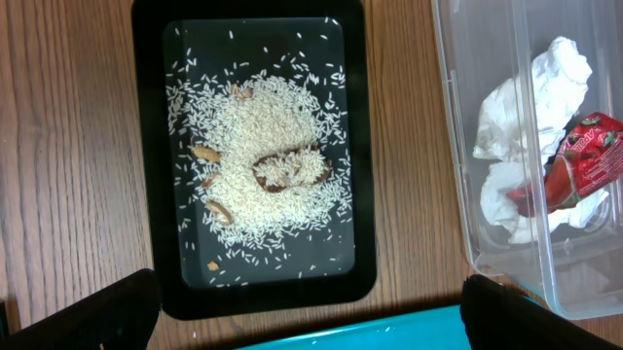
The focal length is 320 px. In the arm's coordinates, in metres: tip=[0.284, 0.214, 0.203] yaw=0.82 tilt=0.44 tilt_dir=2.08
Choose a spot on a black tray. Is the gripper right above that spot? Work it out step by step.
Black tray: pixel (193, 300)
Going straight down, the gripper lands at: (280, 204)
Offset right in the picture ≈ -0.081 m
Offset up in the picture ≈ -0.091 m
Picture right, in the arm's axes = (cos(yaw), sin(yaw)) = (cos(0.82), sin(0.82)) = (0.682, 0.731)
Picture up, in the arm's axes = (-sin(yaw), cos(yaw)) = (-0.731, 0.682)
Move = offset right * picture right + offset up * picture up = -0.081 * (0.682, 0.731) + (-0.091) * (-0.731, 0.682) = (0.011, -0.121) m
Goal = tip + move = (0.284, 0.214) + (0.011, -0.121) = (0.295, 0.093) m
Distance to move = sqrt(0.011^2 + (-0.121)^2) = 0.121 m
Lined up (within 0.02 m)? 0.121 >= 0.02, so no
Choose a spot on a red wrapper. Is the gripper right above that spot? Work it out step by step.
Red wrapper: pixel (587, 166)
Going straight down, the gripper lands at: (280, 204)
Offset right in the picture ≈ 0.293 m
Offset up in the picture ≈ 0.039 m
Picture right, in the arm's axes = (cos(yaw), sin(yaw)) = (cos(0.82), sin(0.82)) = (0.682, 0.731)
Picture up, in the arm's axes = (-sin(yaw), cos(yaw)) = (-0.731, 0.682)
Move = offset right * picture right + offset up * picture up = 0.293 * (0.682, 0.731) + 0.039 * (-0.731, 0.682) = (0.171, 0.241) m
Goal = tip + move = (0.284, 0.214) + (0.171, 0.241) = (0.455, 0.455) m
Distance to move = sqrt(0.171^2 + 0.241^2) = 0.296 m
Lined up (within 0.02 m)? 0.296 >= 0.02, so no
